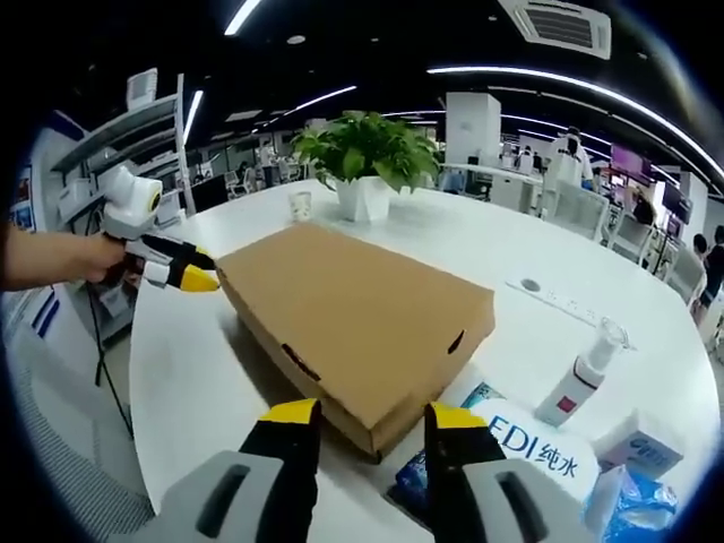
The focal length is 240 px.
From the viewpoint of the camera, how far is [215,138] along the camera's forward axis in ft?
14.10

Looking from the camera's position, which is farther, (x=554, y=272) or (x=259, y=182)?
(x=259, y=182)

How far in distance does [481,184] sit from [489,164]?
1109mm

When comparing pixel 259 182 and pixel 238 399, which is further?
pixel 259 182

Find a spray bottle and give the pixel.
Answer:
[583, 385]

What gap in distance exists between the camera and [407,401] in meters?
0.11

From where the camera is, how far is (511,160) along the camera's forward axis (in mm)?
3943

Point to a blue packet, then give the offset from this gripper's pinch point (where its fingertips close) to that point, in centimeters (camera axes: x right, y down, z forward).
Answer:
(515, 447), offset (7.4, 3.7, -2.7)

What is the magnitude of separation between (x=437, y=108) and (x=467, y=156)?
166.1cm

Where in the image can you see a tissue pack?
(639, 447)

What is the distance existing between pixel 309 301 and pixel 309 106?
21.984ft

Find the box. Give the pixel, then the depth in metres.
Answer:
[351,322], 0.156 metres

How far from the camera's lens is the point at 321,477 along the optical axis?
14.4cm

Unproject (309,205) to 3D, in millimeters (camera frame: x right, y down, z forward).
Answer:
(-188, -257, 658)

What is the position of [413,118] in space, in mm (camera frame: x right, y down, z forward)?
(1072, -4585, 5021)

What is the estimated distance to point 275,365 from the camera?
0.787 ft

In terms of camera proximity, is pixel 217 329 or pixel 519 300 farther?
pixel 519 300

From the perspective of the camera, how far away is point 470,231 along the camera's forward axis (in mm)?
570

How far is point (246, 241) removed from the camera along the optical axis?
566 millimetres

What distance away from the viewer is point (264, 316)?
0.17 metres

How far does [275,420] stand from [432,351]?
9.1cm
